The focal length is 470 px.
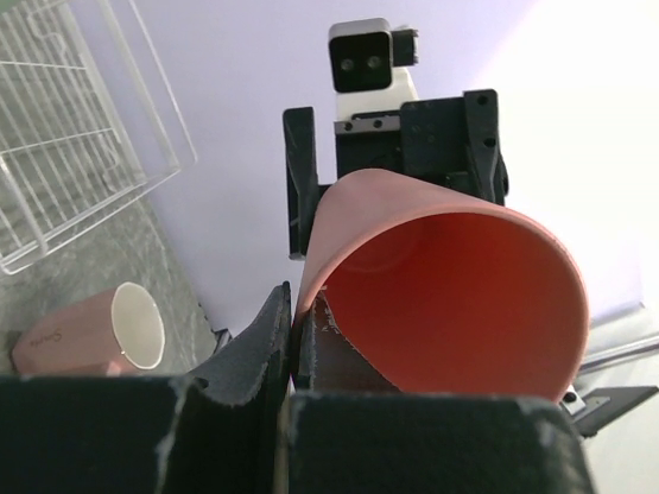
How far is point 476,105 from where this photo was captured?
0.29 metres

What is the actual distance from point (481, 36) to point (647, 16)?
28.3 centimetres

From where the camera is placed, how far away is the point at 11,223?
457 millimetres

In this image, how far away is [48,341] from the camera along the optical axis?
392 mm

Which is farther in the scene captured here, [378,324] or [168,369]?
[168,369]

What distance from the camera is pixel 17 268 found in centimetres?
30.3

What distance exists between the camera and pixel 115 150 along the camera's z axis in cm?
72.1

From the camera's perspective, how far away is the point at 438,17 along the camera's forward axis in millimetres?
767

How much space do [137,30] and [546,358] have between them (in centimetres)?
82.0

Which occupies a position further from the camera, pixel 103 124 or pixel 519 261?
pixel 103 124

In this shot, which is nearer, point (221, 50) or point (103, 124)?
point (103, 124)

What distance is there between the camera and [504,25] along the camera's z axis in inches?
30.54

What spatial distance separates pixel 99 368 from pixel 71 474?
0.41 m

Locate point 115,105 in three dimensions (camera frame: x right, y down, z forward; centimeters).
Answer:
(-36.9, -24.5, 79.0)

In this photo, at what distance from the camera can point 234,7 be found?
2.456ft

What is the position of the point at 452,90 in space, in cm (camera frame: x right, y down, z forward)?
(21.5, -27.2, 80.8)

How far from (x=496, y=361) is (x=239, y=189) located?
73.1 cm

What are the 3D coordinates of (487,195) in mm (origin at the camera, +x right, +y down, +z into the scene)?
(84, -28, 249)

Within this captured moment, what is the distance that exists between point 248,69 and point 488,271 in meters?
0.70

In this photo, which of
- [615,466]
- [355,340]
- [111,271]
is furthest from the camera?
[615,466]

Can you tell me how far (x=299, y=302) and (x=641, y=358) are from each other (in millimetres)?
1074

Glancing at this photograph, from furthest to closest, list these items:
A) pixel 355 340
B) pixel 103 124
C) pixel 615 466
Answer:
pixel 615 466 > pixel 103 124 > pixel 355 340

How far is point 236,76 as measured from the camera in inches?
30.82
